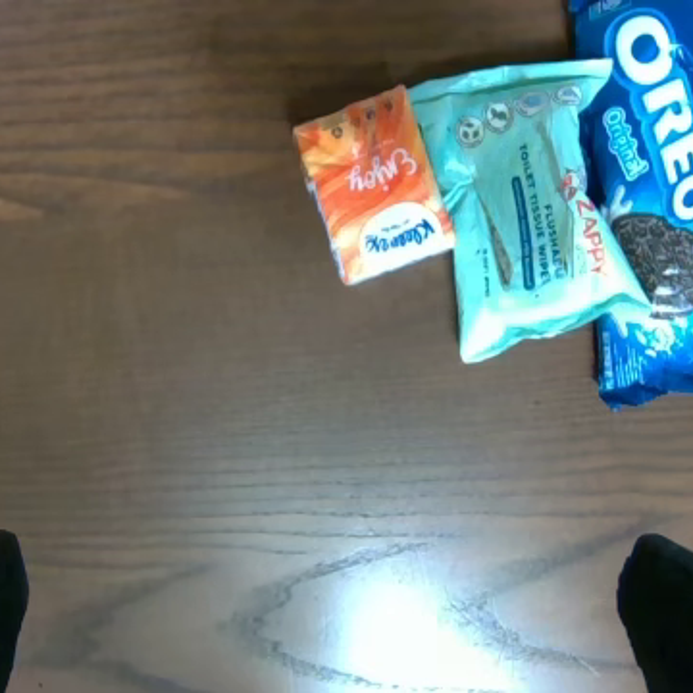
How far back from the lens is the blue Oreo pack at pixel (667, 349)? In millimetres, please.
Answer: 266 millimetres
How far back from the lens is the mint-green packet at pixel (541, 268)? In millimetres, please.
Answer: 258 millimetres
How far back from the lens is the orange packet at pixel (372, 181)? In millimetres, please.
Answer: 271 millimetres
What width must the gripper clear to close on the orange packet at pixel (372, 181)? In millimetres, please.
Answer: 50 millimetres
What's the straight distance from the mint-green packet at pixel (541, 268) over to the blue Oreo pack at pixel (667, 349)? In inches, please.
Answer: 2.6 inches
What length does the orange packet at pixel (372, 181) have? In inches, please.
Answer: 2.9 inches
